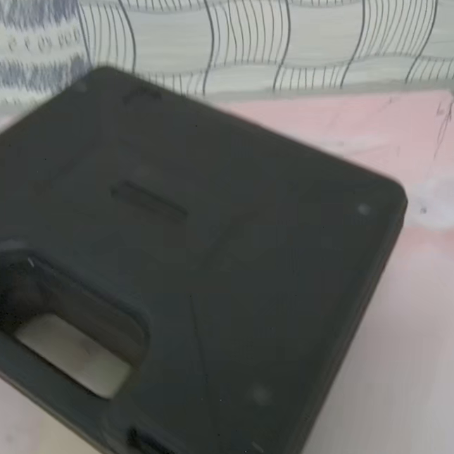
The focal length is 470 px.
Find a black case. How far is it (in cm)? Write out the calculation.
Pixel: (138, 214)
Endpoints: (49, 412), (191, 100)
Apparent size = √((191 − 49)² + (412 − 100)²) = 343 px
Real size ≈ 18.5 cm
Distance = focal length × real size ÷ apparent size = 470 × 18.5 ÷ 343 = 25.3 cm
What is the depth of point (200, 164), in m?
0.266
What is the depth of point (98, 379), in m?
0.253
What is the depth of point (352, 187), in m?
0.258
